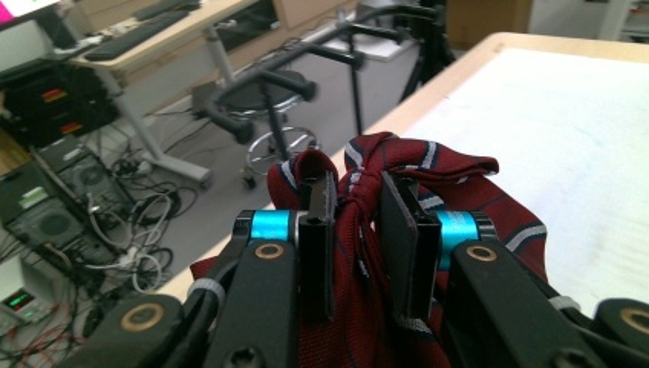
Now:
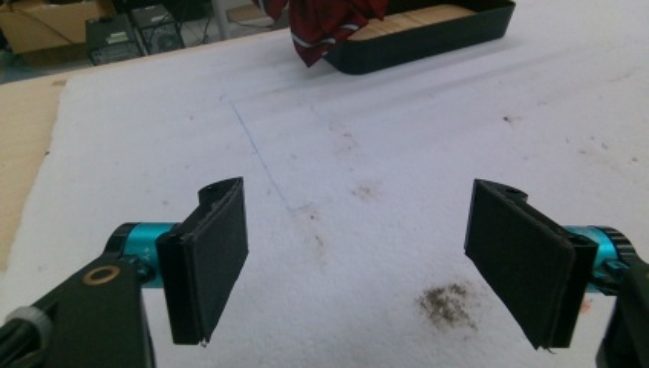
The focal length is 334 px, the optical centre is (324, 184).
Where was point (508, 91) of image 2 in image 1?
hidden
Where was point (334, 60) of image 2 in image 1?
hidden
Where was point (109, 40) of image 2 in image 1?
[24, 204]
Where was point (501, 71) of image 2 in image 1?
hidden
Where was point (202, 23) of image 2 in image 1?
[117, 123]
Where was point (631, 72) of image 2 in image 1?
[600, 236]
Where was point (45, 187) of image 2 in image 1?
out of view
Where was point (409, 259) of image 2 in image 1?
out of view
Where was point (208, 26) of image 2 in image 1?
[126, 128]
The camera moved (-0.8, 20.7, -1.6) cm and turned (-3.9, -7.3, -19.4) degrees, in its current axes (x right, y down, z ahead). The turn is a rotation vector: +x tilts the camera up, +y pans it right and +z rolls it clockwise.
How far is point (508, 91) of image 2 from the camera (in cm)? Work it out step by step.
Match in image 1: hidden, so can't triangulate
Depth ≈ 26.6 cm
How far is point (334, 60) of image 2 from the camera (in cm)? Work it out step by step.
Match in image 1: hidden, so can't triangulate
Depth ≈ 30.1 cm
